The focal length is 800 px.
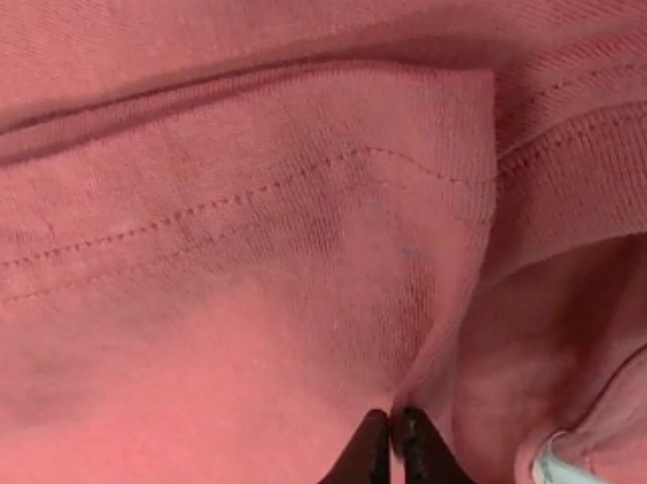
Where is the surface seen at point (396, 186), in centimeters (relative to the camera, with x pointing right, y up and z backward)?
(1.1, 0.8, -12.4)

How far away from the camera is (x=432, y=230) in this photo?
0.416 ft

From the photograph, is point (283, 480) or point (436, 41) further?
point (283, 480)

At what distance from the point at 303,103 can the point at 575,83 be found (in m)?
0.039

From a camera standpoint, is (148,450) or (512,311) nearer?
(512,311)

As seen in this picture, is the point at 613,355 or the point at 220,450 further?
the point at 220,450

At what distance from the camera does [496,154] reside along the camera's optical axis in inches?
4.68

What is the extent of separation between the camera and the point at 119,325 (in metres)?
0.158

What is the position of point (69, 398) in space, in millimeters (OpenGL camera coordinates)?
(-57, -36, -183)

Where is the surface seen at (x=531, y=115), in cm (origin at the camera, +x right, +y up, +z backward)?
(3.0, 1.8, -11.4)

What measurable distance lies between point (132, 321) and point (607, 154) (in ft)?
0.311

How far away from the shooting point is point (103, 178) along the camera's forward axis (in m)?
0.132

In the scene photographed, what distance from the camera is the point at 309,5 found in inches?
4.36

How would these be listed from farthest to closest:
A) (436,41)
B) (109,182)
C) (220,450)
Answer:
(220,450)
(109,182)
(436,41)

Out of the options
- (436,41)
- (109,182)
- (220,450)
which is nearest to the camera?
(436,41)

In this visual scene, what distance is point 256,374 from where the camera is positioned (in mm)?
168

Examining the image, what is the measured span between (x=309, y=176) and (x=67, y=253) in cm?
4.5

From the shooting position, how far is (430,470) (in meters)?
0.106

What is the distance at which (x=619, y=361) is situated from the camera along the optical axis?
136 millimetres

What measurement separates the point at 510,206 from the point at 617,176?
0.017 m

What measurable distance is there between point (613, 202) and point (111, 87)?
0.079m

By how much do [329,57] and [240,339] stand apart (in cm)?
6.6

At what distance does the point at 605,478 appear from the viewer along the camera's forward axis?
0.164 metres
